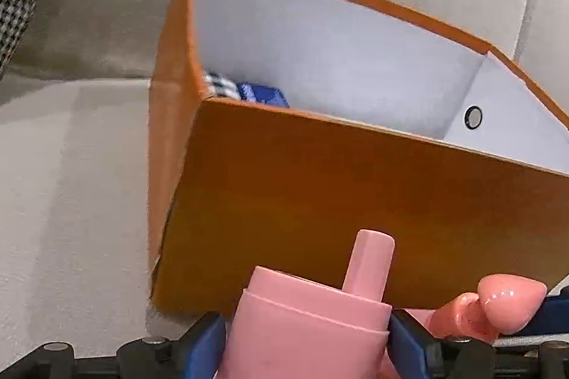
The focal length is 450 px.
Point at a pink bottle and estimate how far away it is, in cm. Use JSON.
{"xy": [290, 364], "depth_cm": 11.8}
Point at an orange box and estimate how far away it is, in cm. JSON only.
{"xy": [368, 204], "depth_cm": 18.6}
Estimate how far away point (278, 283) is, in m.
0.12
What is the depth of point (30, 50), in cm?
29.9
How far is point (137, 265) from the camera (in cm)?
21.8
